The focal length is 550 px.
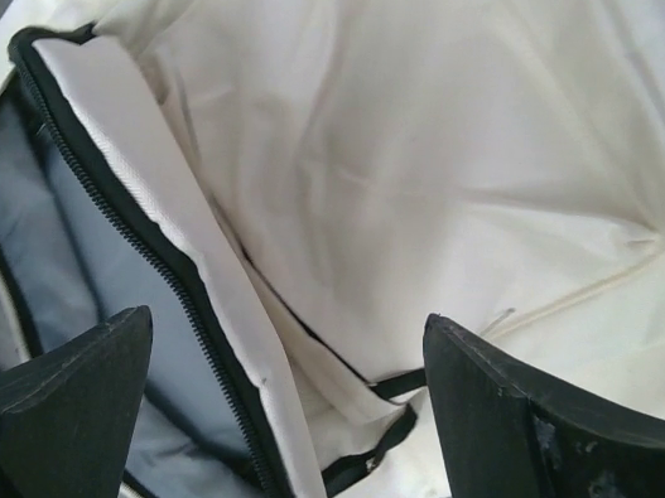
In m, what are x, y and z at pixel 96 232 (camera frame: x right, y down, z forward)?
(-0.144, -0.010, 0.322)

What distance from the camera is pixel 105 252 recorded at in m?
0.325

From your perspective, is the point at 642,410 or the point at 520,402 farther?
the point at 642,410

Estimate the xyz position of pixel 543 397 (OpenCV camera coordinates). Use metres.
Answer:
(0.033, 0.024, 0.088)

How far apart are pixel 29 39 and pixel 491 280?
21.5 cm

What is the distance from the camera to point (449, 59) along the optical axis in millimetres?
248

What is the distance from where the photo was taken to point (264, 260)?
26.8 cm

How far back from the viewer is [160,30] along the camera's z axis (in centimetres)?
27.8

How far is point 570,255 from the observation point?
0.239 meters

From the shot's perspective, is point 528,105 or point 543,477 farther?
point 528,105

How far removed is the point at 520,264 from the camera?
24.6cm

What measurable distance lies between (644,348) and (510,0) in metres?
0.162

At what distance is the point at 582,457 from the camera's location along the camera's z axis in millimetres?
69

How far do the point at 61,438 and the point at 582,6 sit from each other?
0.235 m

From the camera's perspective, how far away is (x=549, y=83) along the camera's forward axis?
0.233m

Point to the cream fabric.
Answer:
(414,145)

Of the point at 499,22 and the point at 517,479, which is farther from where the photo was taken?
the point at 499,22

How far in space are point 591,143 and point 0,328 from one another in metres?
0.393
